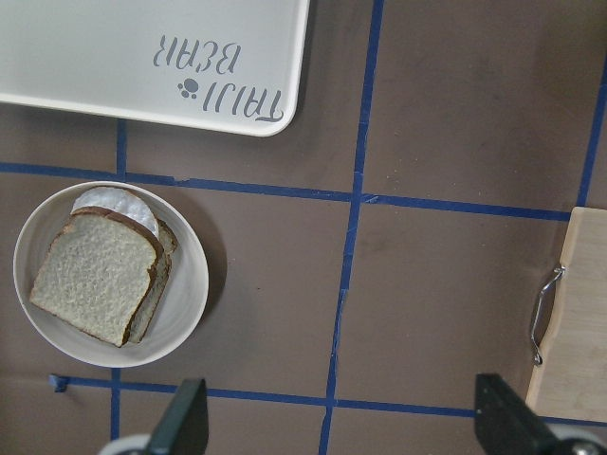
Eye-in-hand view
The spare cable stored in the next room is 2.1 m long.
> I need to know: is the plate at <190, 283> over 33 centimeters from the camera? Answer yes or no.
Yes.
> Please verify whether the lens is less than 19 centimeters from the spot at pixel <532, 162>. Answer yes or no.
No.
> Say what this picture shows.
The picture shows a brown surface with blue lines, holding a plate of sliced bread, a white tray and a wooden piece with a metal handle.
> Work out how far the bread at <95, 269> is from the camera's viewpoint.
43 centimeters.
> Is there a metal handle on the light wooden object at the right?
Yes, the light wooden object at the right has a metal handle.
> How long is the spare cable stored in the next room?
The spare cable is 2.1 m long.
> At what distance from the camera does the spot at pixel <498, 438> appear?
13 centimeters.
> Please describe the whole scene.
A brown surface is marked into sections with blue lines. A white plate with slices of bread sits on the left, below a white tray with upside-down lettering and a paw print. A light wooden piece with a metal handle is at the right edge, and dark gripper parts show along the bottom.
